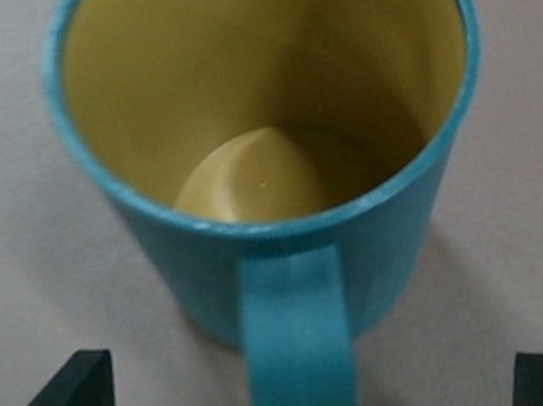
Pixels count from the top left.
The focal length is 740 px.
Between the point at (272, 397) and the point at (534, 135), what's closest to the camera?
the point at (272, 397)
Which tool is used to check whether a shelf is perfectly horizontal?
A spirit level
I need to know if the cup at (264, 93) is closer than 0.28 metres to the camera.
yes
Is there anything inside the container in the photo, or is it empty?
It is empty.
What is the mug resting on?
The mug is resting on a plain greyish surface.
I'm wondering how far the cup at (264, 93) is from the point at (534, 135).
0.089 metres
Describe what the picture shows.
A blue-teal mug with a yellowish inside stands on a plain greyish surface, with dark gripper tips at the lower edges of the view.
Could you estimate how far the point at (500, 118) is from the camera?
0.236 metres
